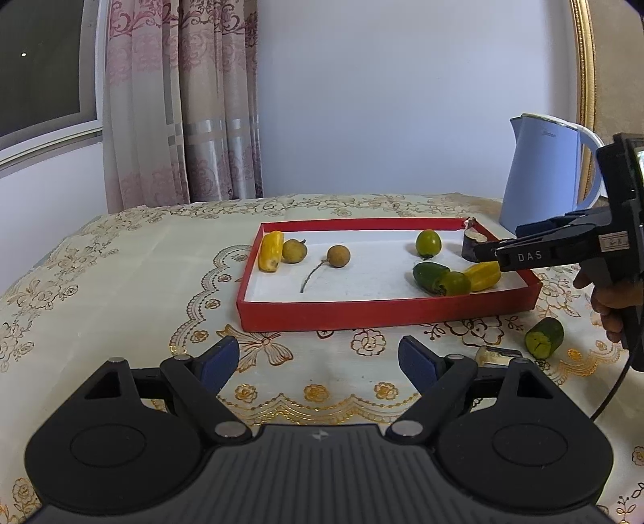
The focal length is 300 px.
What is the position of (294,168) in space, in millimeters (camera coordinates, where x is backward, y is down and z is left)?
(-1269, -433, 112)

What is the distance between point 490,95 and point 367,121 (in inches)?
19.64

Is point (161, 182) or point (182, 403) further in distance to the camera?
point (161, 182)

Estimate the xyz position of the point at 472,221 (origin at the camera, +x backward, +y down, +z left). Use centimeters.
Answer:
(-41.5, -7.1, -23.3)

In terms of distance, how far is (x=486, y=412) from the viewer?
0.06 meters

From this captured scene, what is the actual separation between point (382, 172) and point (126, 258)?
101.9 cm

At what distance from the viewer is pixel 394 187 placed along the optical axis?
1178 millimetres

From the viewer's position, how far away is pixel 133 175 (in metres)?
0.71

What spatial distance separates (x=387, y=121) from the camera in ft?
3.48

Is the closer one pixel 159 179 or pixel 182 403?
pixel 182 403

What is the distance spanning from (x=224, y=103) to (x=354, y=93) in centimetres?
50.3

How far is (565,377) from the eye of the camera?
0.19m

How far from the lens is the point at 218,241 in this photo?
0.44m

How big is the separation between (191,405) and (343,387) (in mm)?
163

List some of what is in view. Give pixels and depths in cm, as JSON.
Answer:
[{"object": "desk", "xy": [121, 262], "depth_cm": 38.3}]

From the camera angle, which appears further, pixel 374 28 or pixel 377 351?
pixel 374 28

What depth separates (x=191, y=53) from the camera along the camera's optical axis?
662 millimetres

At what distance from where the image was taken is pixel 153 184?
74.0 cm
